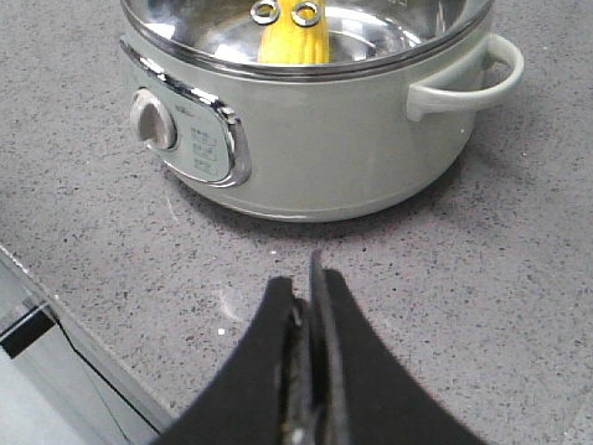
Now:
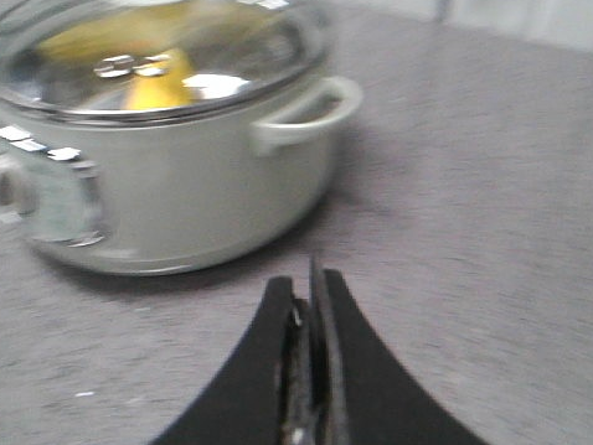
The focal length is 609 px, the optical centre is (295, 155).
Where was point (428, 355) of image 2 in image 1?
[566, 350]
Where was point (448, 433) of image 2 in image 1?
on the gripper
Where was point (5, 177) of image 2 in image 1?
[149, 113]
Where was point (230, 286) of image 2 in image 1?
[356, 242]
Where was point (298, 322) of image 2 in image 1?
on the gripper
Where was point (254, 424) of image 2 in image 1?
on the gripper
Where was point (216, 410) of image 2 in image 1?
on the gripper
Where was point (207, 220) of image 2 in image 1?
[345, 178]
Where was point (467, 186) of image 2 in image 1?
out of view
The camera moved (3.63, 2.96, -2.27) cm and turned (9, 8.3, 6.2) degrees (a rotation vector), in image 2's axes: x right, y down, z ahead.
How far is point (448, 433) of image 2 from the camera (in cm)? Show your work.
In image 1: it moves with the camera, so can't triangulate
Depth by eye ~ 6.6 cm
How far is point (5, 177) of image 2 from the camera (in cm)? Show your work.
In image 1: (149, 113)
Lens distortion: small
Corrected for the turn = (149, 113) rotated by (-9, -8.3, -6.2) degrees = (52, 231)
Parallax in y = 231 - 177 = 54 px
Pixels from centre = 231 - 155 = 76 px
Depth = (focal length * move down - pixels from centre * move ahead) / parallax = (609 * 2.96 - 76 * (-2.27)) / 54 = (1802.64 - (-172.52)) / 54 = 1975.16 / 54 = 36.6 cm
